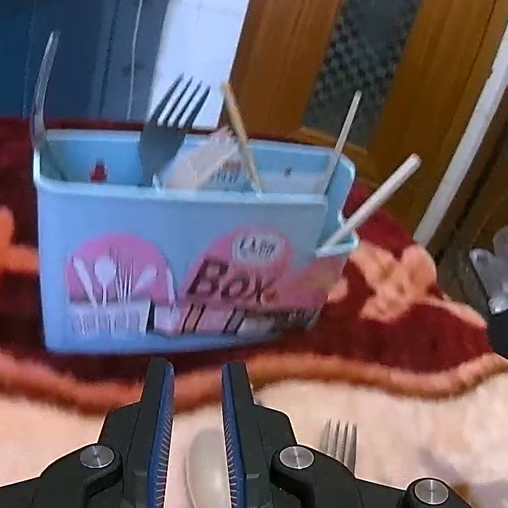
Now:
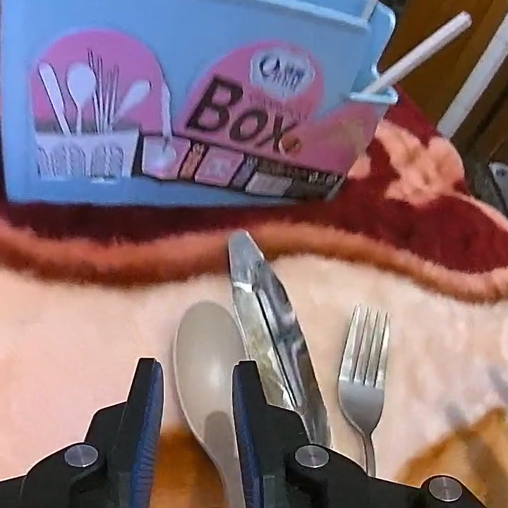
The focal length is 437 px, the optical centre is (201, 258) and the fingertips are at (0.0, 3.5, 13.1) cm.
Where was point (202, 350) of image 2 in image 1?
[208, 464]
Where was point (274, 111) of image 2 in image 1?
[254, 275]
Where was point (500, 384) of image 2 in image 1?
[463, 465]
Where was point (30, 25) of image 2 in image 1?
[65, 231]
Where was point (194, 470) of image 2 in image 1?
out of view
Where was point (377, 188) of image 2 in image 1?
[354, 308]
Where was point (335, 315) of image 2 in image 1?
[312, 428]
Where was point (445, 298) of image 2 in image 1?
[411, 400]
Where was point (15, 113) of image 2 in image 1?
[55, 289]
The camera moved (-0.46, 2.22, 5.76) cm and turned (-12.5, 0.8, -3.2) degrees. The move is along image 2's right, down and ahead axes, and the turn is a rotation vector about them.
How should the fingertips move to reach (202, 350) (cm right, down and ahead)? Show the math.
In image 1: (208, 464)
Lens distortion: too large to triangulate
Depth ≈ 15.7 cm
Right of the camera = (x − centre x) × depth ÷ focal length = (202 − 201) × 15.7 ÷ 437 = 0.0 cm
Down from the camera = (y − centre y) × depth ÷ focal length = (350 − 258) × 15.7 ÷ 437 = 3.3 cm
Offset = (right, down, depth) − fingertips = (0.0, 3.3, 15.7) − (0.0, 3.5, 13.1) = (0.0, -0.2, 2.6) cm
If I closed now, would that point be between the fingertips? no
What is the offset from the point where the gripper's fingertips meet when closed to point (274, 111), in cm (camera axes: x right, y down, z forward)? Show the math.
In image 1: (254, 275)
Lens distortion: too large to triangulate
Depth ≈ 17.8 cm
Right of the camera ≈ 3.1 cm
Down from the camera ≈ -6.3 cm
Offset = (right, down, depth) − fingertips = (3.1, -6.3, 17.8) − (0.0, 3.5, 13.1) = (3.1, -9.8, 4.7) cm
If I closed now, would that point be between the fingertips? no
